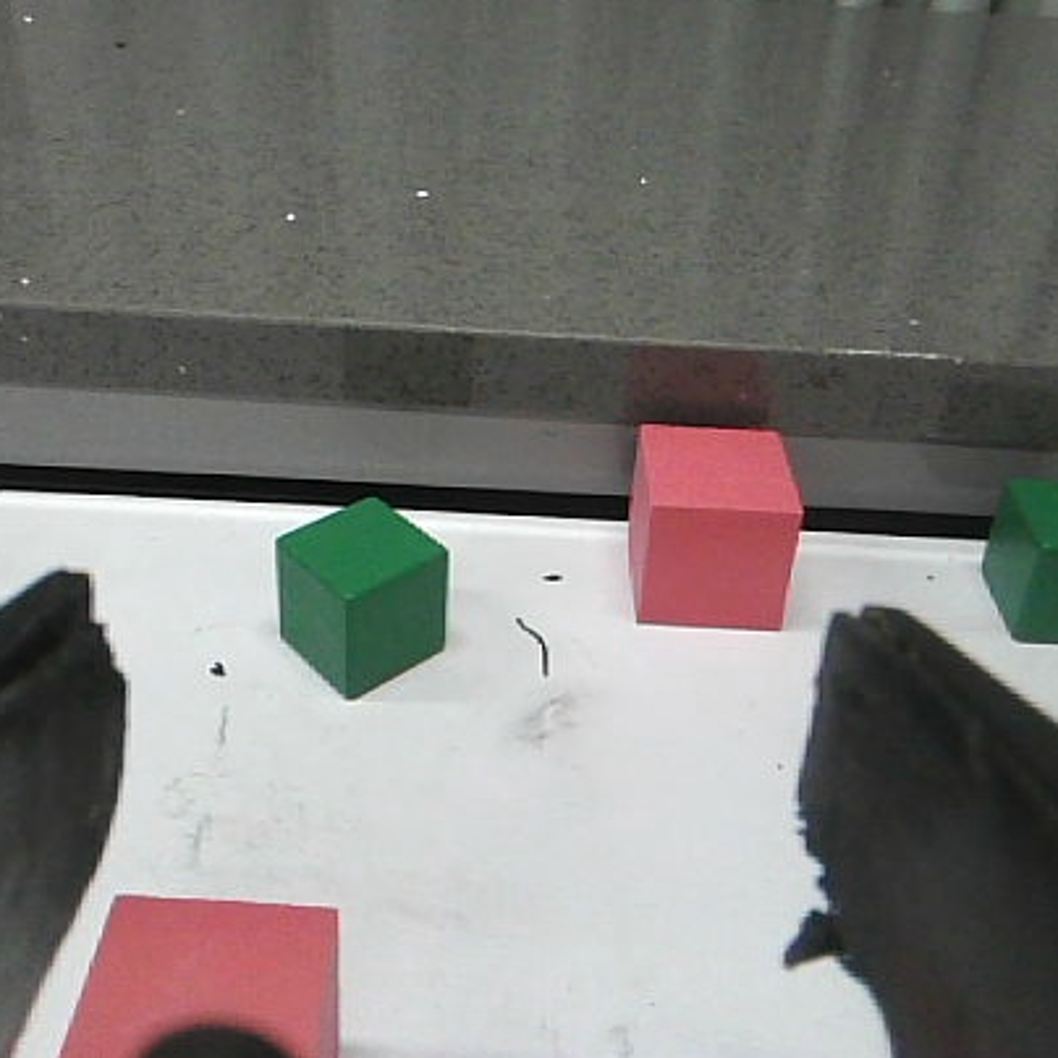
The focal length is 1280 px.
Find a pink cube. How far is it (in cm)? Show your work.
Pixel: (716, 501)
Edges: (710, 624), (720, 430)
Apparent span = √((720 − 710)² + (624 − 430)²) = 194 px
True span ≈ 8.0 cm
Depth = focal length × true span / apparent span = 1280 × 8.0 / 194 = 52.8 cm
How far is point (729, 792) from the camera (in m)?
0.45
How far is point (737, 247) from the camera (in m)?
0.63
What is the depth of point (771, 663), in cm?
51.0
